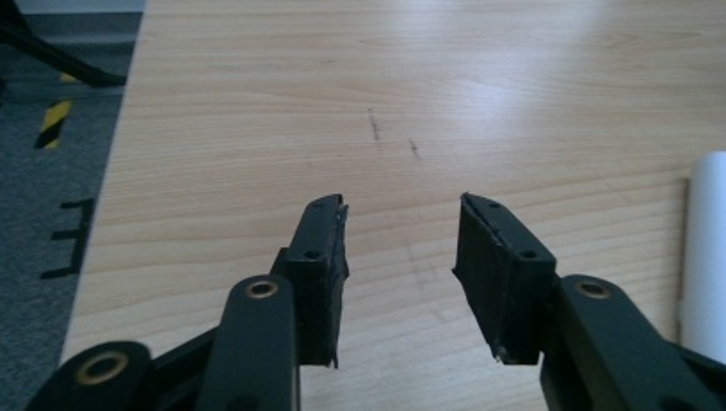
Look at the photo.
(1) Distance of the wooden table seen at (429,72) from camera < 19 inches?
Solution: Yes.
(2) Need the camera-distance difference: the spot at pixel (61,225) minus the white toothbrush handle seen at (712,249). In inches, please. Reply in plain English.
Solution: The camera's distance to the spot at pixel (61,225) is greater than its distance to the white toothbrush handle seen at (712,249) by 27.2 inches.
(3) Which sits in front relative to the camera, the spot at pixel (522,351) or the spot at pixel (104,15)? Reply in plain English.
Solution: Out of the spot at pixel (522,351) and the spot at pixel (104,15), closest to the camera is the spot at pixel (522,351).
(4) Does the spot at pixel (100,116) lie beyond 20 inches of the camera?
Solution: Yes.
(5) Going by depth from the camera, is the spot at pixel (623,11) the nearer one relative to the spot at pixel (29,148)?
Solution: Yes.
